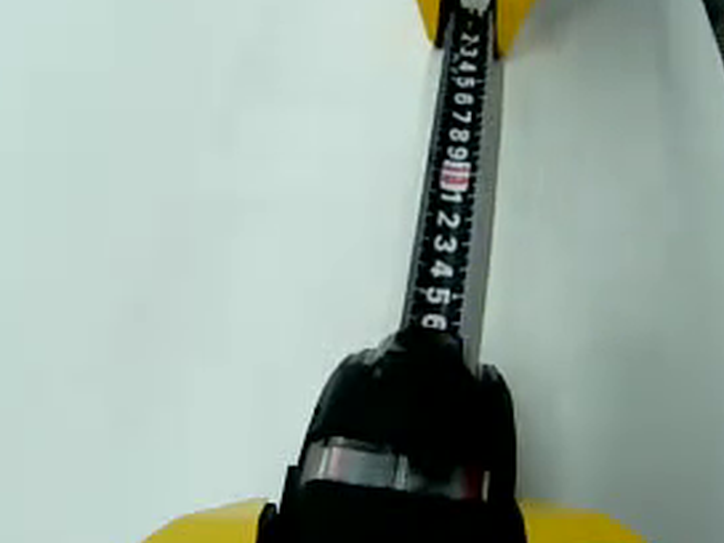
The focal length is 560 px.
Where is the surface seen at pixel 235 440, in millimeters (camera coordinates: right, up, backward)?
(-46, -61, -193)

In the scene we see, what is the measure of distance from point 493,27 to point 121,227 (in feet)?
0.654

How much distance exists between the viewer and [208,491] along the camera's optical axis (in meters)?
0.186

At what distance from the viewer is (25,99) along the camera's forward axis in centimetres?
30.2

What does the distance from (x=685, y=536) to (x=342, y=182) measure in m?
0.189

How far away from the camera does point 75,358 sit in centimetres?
21.8

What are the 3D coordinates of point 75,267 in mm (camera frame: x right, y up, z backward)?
(-132, 0, -237)

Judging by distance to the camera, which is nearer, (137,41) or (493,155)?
(493,155)

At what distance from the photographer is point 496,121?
0.763 ft

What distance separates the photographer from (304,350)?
0.669 feet

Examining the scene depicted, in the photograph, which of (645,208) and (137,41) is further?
(137,41)

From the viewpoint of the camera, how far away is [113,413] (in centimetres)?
20.4

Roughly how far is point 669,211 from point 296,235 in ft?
0.497

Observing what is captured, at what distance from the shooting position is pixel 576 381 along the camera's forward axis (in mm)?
182

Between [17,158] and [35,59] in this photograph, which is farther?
[35,59]

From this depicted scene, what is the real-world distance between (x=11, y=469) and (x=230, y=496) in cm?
10.6

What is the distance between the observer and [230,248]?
22.8 centimetres

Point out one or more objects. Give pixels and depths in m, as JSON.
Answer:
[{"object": "black tape measure case", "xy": [400, 491], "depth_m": 0.095}]
